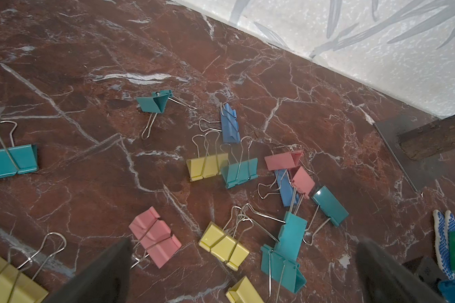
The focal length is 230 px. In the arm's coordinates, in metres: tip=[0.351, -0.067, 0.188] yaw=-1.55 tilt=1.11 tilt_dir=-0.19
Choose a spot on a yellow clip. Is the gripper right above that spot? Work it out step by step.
Yellow clip: pixel (217, 242)
Going straight down, the gripper lands at: (172, 275)
Error right in the image ≈ 0.041 m
Error up in the image ≈ 0.029 m
Image right, in the arm's axes = (cos(yaw), sin(yaw)) = (cos(-1.55), sin(-1.55)) = (0.021, -1.000)
Image up, in the arm's axes = (-sin(yaw), cos(yaw)) = (1.000, 0.021)
Move = error right × image right + error up × image up = 0.041 × (0.021, -1.000) + 0.029 × (1.000, 0.021) = (0.030, -0.040) m
New position = tip + move = (0.351, -0.067) + (0.030, -0.040) = (0.381, -0.107) m
Distance to move = √(0.030² + (-0.040)²) = 0.050 m
Lined up (within 0.02 m)? 0.050 ≥ 0.02, so no
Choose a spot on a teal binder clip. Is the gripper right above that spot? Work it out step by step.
Teal binder clip: pixel (328, 203)
Going straight down, the gripper lands at: (172, 275)
Error right in the image ≈ 0.207 m
Error up in the image ≈ 0.087 m
Image right, in the arm's axes = (cos(yaw), sin(yaw)) = (cos(-1.55), sin(-1.55)) = (0.021, -1.000)
Image up, in the arm's axes = (-sin(yaw), cos(yaw)) = (1.000, 0.021)
Move = error right × image right + error up × image up = 0.207 × (0.021, -1.000) + 0.087 × (1.000, 0.021) = (0.091, -0.205) m
New position = tip + move = (0.351, -0.067) + (0.091, -0.205) = (0.442, -0.272) m
Distance to move = √(0.091² + (-0.205)²) = 0.224 m
Lined up (within 0.02 m)? 0.224 ≥ 0.02, so no
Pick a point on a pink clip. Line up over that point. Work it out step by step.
Pink clip: pixel (287, 160)
Going straight down, the gripper lands at: (172, 275)
Error right in the image ≈ 0.124 m
Error up in the image ≈ 0.122 m
Image right, in the arm's axes = (cos(yaw), sin(yaw)) = (cos(-1.55), sin(-1.55)) = (0.021, -1.000)
Image up, in the arm's axes = (-sin(yaw), cos(yaw)) = (1.000, 0.021)
Move = error right × image right + error up × image up = 0.124 × (0.021, -1.000) + 0.122 × (1.000, 0.021) = (0.125, -0.121) m
New position = tip + move = (0.351, -0.067) + (0.125, -0.121) = (0.476, -0.188) m
Distance to move = √(0.125² + (-0.121)²) = 0.174 m
Lined up already (within 0.02 m)? 0.174 ≥ 0.02, so no
